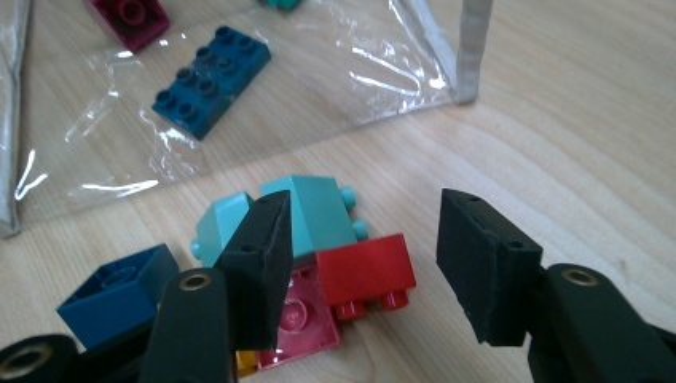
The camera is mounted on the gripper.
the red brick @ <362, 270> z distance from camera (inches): 4.6
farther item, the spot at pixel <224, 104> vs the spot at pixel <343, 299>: spot at pixel <224, 104>
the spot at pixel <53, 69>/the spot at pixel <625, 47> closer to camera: spot at pixel <625, 47>
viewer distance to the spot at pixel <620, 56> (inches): 6.7
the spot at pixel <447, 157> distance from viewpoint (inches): 6.4
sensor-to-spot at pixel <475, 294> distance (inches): 3.1
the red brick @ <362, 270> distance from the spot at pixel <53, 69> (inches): 9.1
